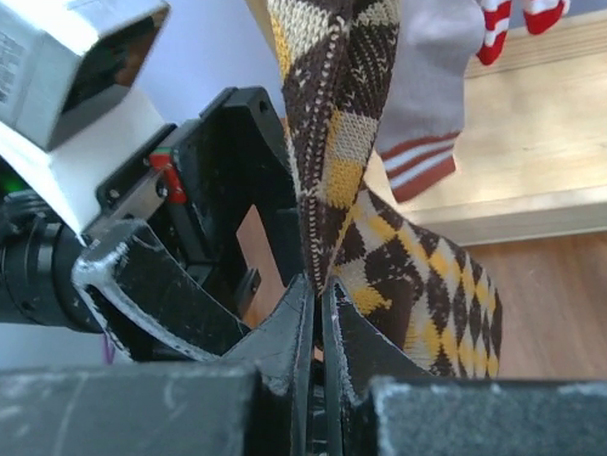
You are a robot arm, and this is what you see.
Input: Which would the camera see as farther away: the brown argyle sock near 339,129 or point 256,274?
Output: The farther one is point 256,274.
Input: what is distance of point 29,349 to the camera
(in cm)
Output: It's roughly 58.9 cm from the lens.
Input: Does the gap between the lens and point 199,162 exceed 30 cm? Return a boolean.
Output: false
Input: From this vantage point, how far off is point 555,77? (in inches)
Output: It's 20.5 in away.
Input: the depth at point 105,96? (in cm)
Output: That's 14.9 cm.
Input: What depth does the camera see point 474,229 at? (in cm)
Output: Depth: 43.8 cm.
